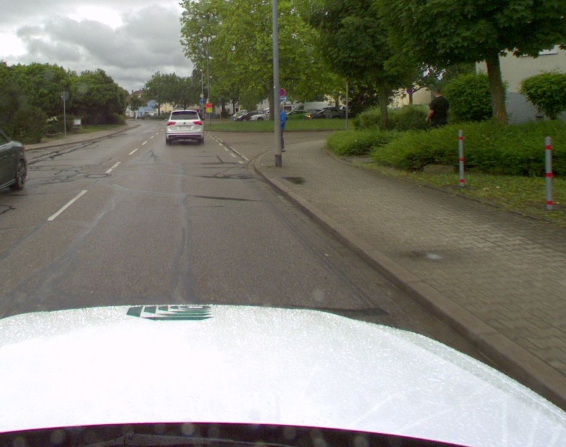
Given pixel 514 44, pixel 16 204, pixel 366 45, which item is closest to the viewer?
pixel 16 204

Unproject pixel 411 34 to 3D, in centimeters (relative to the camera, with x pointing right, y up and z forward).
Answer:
(252, 374, 1062)

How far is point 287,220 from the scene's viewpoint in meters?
7.40

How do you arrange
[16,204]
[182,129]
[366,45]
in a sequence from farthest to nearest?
[182,129]
[366,45]
[16,204]

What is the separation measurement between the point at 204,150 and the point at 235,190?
9.82 meters

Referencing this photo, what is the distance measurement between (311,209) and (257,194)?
1971 mm

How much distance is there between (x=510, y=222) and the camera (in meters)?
6.90

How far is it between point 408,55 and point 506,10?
2.21m

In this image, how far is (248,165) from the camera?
14.6 m

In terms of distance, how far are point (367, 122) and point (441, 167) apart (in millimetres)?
8792

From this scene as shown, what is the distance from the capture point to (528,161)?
10.3 m

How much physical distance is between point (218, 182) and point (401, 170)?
3742 millimetres

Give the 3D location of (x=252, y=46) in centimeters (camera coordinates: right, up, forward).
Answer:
(-258, 1466, 4254)

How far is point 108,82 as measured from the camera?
1872 inches

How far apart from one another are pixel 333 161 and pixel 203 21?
36894mm

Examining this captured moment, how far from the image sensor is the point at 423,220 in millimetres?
7040

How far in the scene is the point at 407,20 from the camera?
10386 millimetres

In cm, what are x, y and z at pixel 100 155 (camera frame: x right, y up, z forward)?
(-666, 230, 1777)

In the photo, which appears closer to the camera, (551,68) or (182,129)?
(551,68)

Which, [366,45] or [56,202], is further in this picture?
[366,45]

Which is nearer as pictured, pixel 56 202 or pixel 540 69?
pixel 56 202

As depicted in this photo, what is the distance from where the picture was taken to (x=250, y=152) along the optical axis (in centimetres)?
1895

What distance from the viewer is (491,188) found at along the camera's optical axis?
29.6 ft
